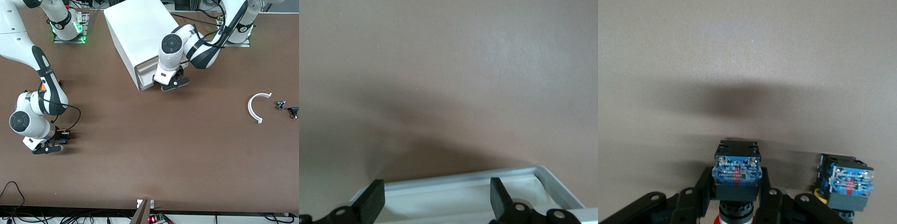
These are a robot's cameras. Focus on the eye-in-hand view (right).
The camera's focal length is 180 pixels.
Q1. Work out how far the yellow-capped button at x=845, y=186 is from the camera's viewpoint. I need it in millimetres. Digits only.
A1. 149

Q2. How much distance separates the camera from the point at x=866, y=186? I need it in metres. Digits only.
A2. 0.149

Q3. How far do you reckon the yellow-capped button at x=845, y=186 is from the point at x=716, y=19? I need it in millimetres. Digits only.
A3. 178

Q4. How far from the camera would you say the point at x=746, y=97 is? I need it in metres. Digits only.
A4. 0.165

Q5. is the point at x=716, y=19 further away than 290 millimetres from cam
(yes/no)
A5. no

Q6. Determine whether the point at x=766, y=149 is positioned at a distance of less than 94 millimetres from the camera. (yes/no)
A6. no

